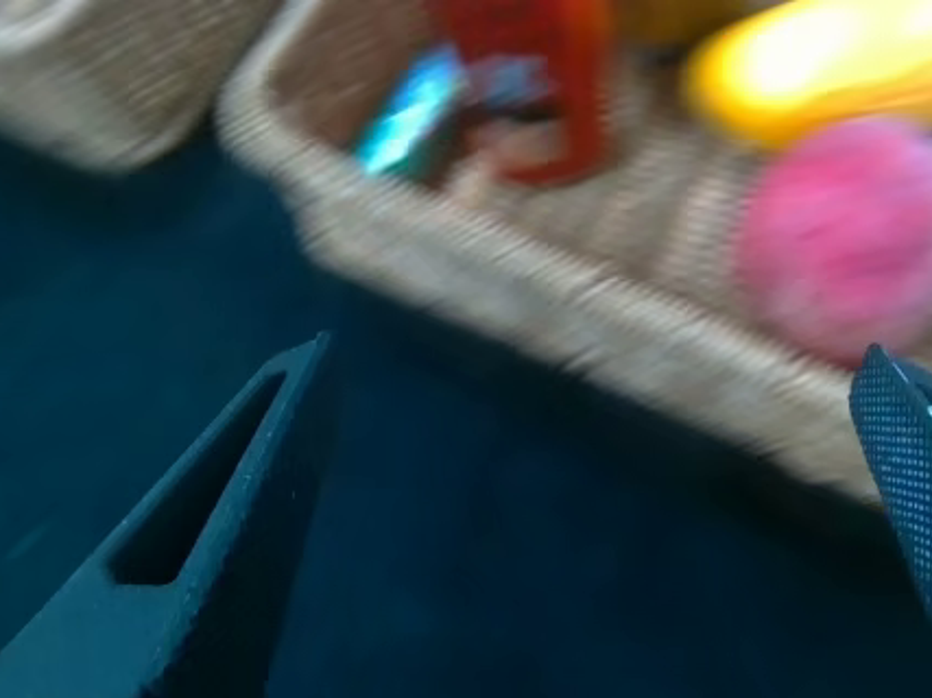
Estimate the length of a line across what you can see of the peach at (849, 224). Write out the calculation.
True size ~ 6.5 cm
Edges: (793, 147), (926, 329)
Size in the image = sqrt((926 - 793)**2 + (329 - 147)**2) = 225 px
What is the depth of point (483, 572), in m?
0.238
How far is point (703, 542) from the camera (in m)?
0.235
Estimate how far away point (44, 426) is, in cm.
26.8
